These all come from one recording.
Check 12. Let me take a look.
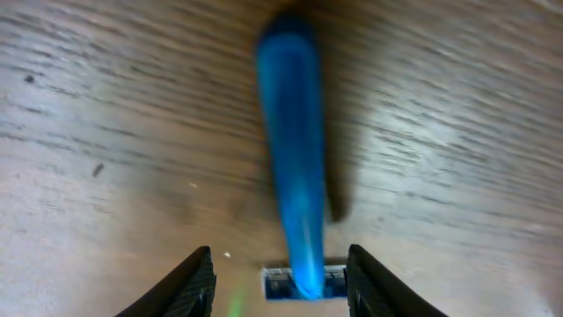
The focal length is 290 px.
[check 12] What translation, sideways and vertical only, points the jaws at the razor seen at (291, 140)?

3 mm to the right, 48 mm up

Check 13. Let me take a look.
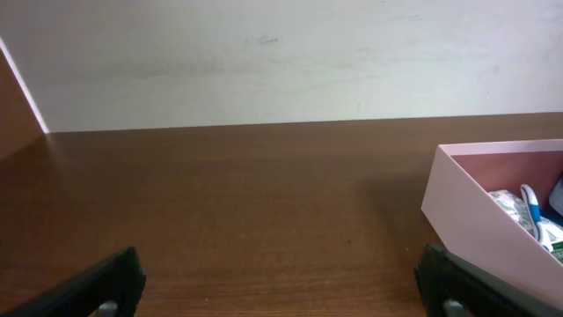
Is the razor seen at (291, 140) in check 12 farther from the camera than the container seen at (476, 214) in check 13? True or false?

false

